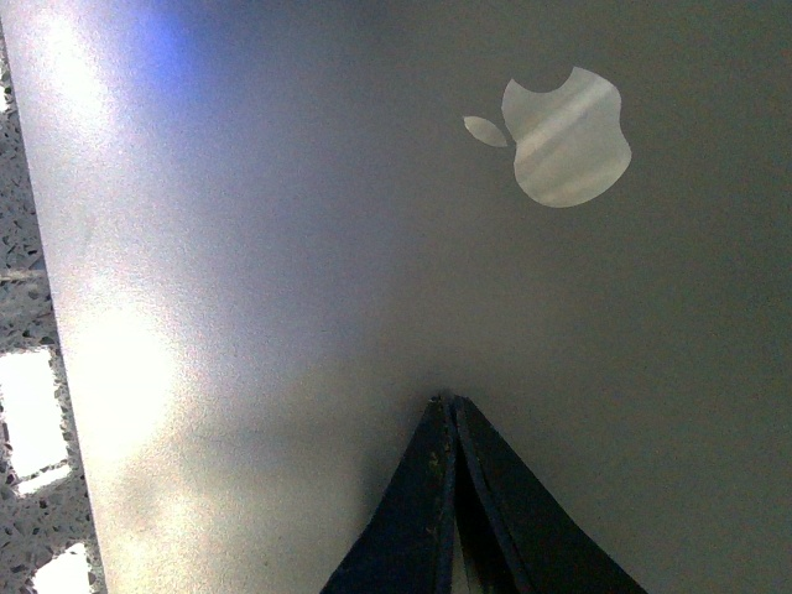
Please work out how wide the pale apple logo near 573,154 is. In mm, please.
About 24 mm, judging by the image.
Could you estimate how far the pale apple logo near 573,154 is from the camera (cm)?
About 10.8 cm.
